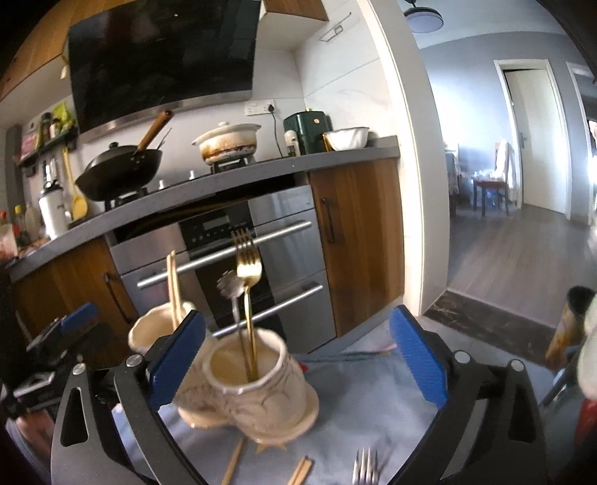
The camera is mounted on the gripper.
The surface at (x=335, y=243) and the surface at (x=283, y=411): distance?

Approx. 0.634 m

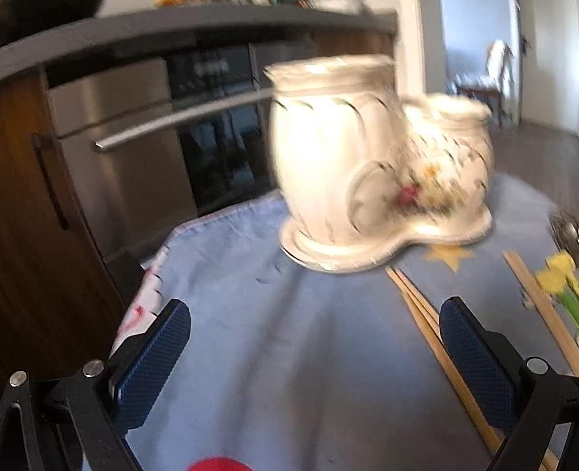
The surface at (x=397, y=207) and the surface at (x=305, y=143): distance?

Approx. 0.078 m

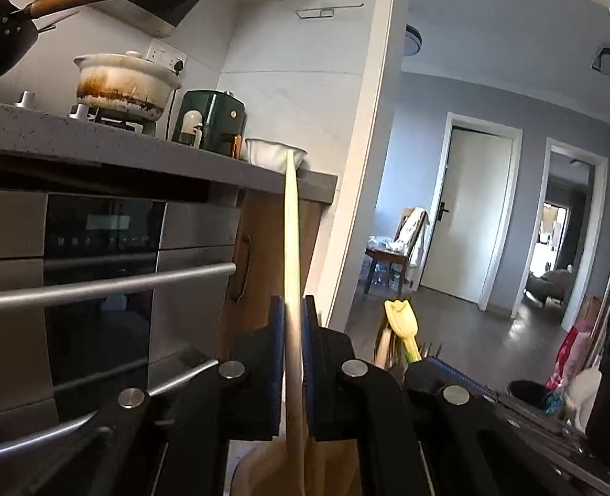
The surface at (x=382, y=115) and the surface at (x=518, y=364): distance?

Approx. 1.971 m

